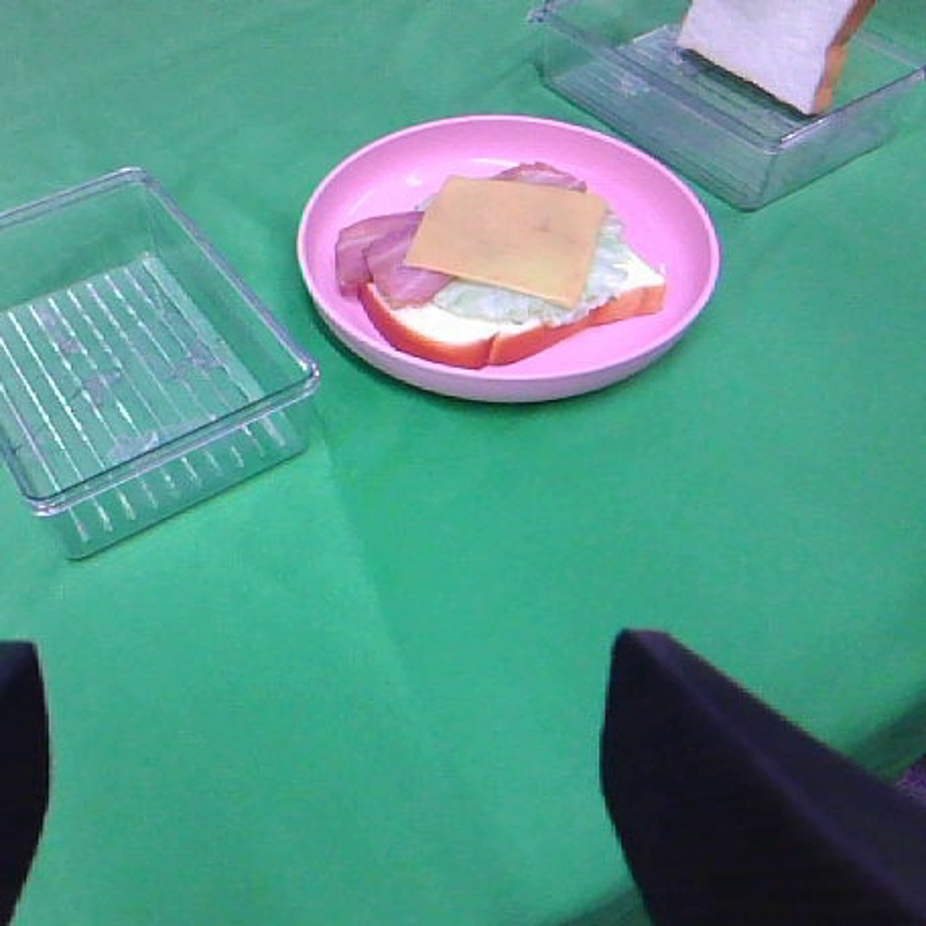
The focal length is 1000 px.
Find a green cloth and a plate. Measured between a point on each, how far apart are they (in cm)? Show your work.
Green cloth: at (327, 685), depth: about 38.7 cm
Plate: at (399, 171), depth: about 57.3 cm
Difference in the image plane: about 25.2 cm
Depth difference = 57.3 - 38.7 = 18.6 cm
Distance = sqrt(difference in the image plane^2 + depth difference^2) = sqrt(25.2^2 + 18.6^2) = 31.3 cm
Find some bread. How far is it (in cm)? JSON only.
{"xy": [786, 45], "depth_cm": 60.9}
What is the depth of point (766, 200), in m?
0.564
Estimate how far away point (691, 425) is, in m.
0.465
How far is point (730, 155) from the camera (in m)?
0.561
